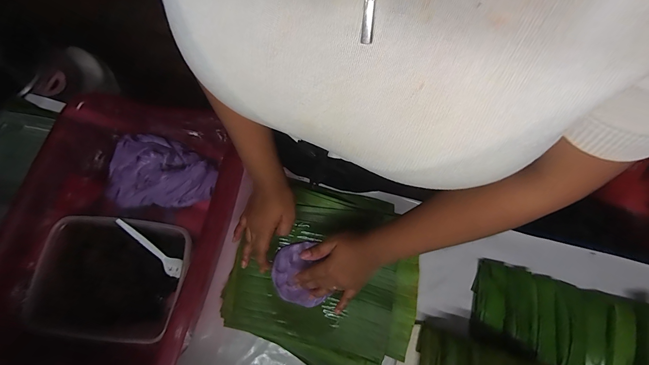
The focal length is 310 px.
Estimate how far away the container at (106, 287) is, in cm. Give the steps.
Edge pixels: (31, 279), (184, 279)
Actual size ≈ 24.3 cm
Size in pixels = 184 − 31 = 153 px
Distance from the camera = focal length × actual size ÷ size in pixels = 310 × 24.3 ÷ 153 = 49.2 cm
